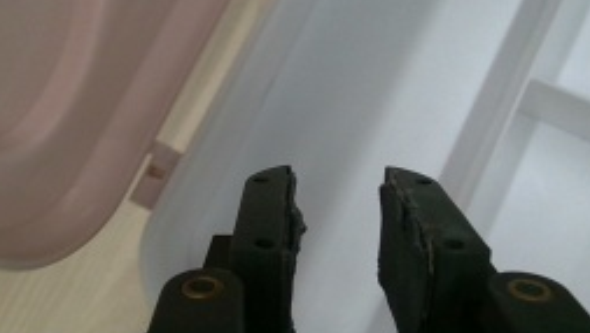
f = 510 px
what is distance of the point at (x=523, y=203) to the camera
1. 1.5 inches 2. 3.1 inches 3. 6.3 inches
3
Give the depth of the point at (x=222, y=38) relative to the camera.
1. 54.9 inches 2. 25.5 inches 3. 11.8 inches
3
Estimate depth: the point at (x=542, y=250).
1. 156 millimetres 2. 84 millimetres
1
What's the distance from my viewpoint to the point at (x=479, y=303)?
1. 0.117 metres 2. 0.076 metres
2
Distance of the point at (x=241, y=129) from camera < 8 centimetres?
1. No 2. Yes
1
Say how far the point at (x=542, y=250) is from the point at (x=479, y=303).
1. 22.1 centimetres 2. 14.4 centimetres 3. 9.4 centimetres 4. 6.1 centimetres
3
